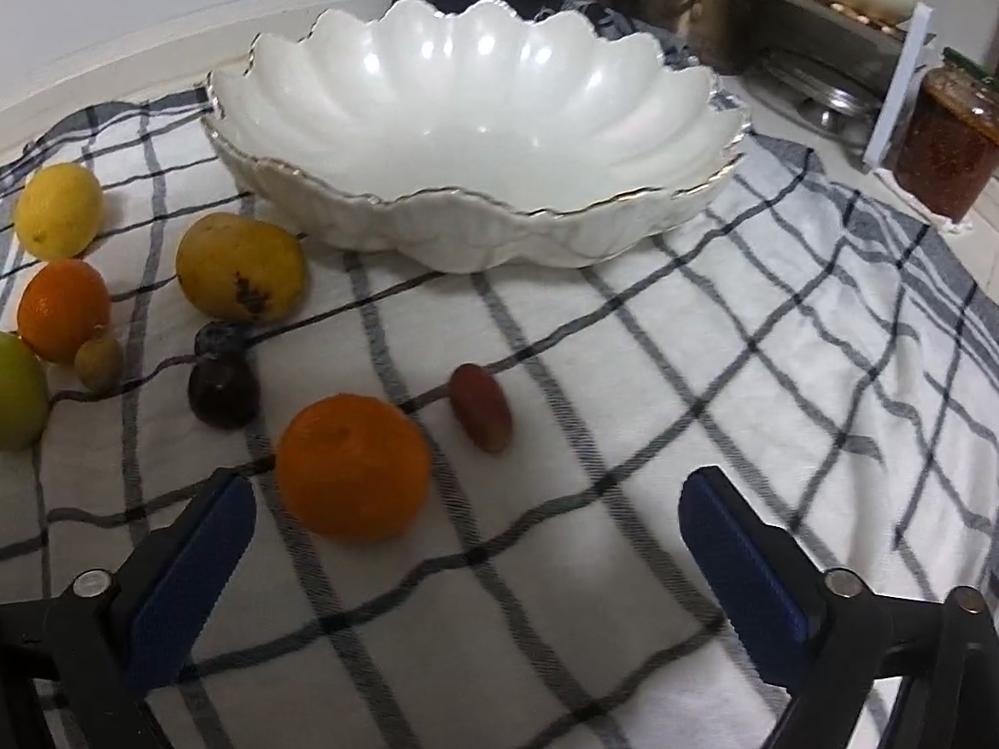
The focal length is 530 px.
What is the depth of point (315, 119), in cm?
30.7
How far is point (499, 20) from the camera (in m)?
0.352
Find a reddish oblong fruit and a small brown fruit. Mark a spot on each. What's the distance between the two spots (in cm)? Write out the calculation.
Reddish oblong fruit: pixel (481, 418), depth ≈ 17.2 cm
Small brown fruit: pixel (97, 359), depth ≈ 17.5 cm
Gap across the image ≈ 15.6 cm
Depth gap = 17.5 - 17.2 = 0.3 cm
Total distance = √(gap across the image² + depth gap²) = √(15.6² + 0.3²) = 15.6 cm
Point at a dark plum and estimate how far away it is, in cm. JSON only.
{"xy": [224, 389], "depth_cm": 16.9}
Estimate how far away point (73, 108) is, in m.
0.380
